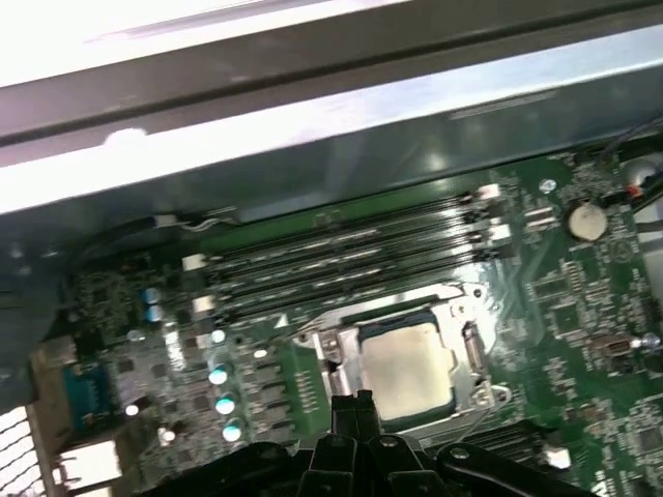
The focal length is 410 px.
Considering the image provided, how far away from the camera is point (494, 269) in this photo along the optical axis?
217 millimetres

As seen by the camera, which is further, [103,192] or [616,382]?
[616,382]

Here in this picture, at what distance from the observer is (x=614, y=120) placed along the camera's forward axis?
177 millimetres

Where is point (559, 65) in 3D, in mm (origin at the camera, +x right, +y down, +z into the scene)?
(38, -31, 67)

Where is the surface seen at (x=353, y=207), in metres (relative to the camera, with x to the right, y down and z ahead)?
(0.013, -0.023, 0.214)

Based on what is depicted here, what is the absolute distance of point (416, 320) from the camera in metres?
0.208

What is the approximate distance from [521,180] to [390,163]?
103mm

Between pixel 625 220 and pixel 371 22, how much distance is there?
0.222 meters

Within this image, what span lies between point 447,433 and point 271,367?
0.318ft

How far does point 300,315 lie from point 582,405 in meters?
0.158

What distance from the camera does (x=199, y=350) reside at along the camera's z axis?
0.684 feet

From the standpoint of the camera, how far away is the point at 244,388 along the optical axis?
20.9cm

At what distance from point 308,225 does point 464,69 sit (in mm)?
150

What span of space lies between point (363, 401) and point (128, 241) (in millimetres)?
121

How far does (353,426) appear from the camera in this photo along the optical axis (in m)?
0.128

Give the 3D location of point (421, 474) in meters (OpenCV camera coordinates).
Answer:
(0.022, 0.052, 0.096)

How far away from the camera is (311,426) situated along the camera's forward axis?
0.210m

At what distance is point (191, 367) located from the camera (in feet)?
0.683

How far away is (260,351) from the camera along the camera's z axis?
8.09 inches

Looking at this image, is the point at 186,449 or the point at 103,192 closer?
the point at 103,192

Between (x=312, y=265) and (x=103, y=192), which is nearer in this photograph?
(x=103, y=192)
